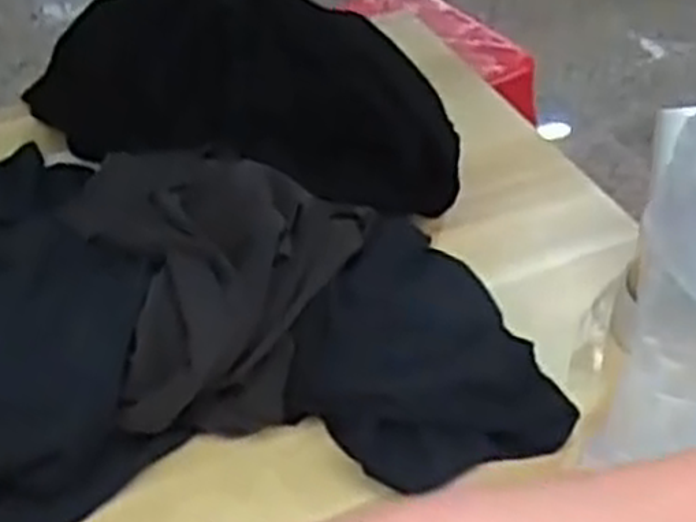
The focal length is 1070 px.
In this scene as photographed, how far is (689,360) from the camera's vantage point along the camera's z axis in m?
0.63

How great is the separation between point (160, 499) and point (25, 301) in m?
0.15

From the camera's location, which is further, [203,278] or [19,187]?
[19,187]

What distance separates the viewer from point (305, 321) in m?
0.74

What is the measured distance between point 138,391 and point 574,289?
1.143ft

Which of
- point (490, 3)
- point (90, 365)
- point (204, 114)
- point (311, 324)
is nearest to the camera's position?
point (90, 365)

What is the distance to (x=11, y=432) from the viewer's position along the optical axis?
0.63 meters

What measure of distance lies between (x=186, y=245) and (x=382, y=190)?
17.5cm

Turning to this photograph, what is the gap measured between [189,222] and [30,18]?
1958 millimetres

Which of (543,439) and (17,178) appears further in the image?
(17,178)

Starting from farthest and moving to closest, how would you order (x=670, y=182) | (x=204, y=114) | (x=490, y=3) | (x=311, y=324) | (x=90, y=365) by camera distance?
(x=490, y=3) > (x=204, y=114) > (x=311, y=324) > (x=90, y=365) > (x=670, y=182)

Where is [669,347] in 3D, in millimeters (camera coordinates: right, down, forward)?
(185, 50, 631)

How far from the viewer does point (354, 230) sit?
800 millimetres

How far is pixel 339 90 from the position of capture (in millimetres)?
821

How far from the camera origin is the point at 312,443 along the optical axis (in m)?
0.72

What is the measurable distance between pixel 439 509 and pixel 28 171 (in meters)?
0.65

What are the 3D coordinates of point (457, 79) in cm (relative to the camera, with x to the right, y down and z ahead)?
(10.7, -17.7, 105.1)

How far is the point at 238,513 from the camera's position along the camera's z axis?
699 mm

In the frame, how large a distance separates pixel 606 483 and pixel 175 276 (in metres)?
0.44

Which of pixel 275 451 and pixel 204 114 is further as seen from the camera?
pixel 204 114

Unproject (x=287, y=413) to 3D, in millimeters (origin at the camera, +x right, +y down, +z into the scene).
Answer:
(-41, 103, 725)

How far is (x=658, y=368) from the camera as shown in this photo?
2.085 feet

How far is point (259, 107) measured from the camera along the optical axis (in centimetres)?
83.5
